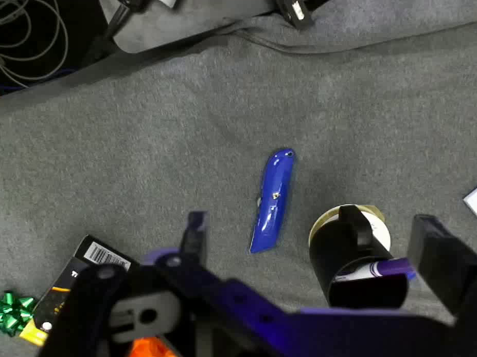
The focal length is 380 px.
What distance is there between the box at [92, 255] and the orange glove at [150, 348]?
12.6 cm
The blue utility knife, length end to end?
13.0 cm
how wide the blue utility knife is?
3.2 cm
How much distance lies between the blue utility knife at [276, 180] and the purple marker at [397, 266], point to point?
16.9 cm
Identify the one closer to the camera: the blue utility knife or the purple marker.
The purple marker
